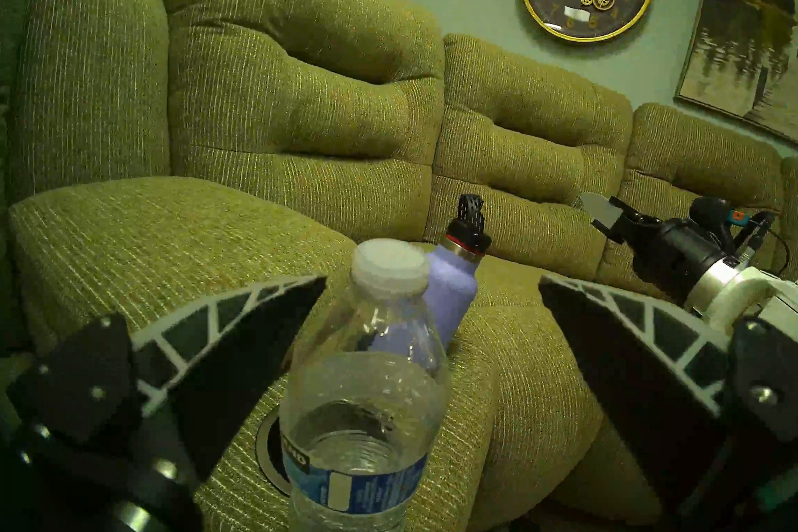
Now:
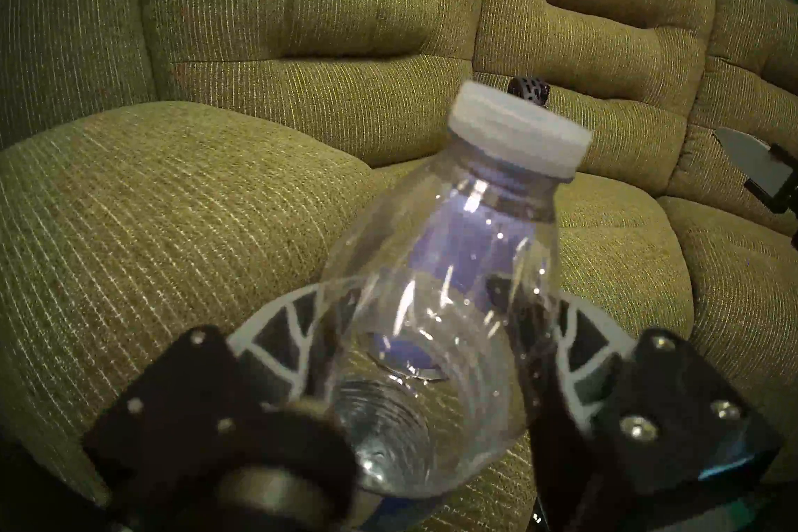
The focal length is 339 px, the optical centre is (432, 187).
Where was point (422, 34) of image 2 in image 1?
[394, 144]
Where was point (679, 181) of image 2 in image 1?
[605, 271]
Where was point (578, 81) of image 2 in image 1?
[517, 187]
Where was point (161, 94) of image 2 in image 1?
[176, 169]
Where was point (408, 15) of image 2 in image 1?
[385, 128]
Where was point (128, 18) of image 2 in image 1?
[158, 100]
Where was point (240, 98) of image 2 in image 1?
[246, 181]
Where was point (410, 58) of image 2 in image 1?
[383, 161]
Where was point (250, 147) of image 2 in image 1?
[277, 223]
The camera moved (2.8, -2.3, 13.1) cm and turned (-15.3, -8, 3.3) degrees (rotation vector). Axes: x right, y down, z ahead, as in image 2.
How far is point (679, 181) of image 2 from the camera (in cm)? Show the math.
Same point in image 1: (605, 271)
Lens distortion: too large to triangulate
Depth ≈ 89.1 cm
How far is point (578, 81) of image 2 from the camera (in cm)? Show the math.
Same point in image 1: (517, 187)
Lens distortion: small
Corrected for the turn = (517, 187) rotated by (15.3, 8, -3.3) degrees = (571, 85)
Shift in x = 571 − 578 = -7 px, too small to triangulate
Depth ≈ 84.5 cm
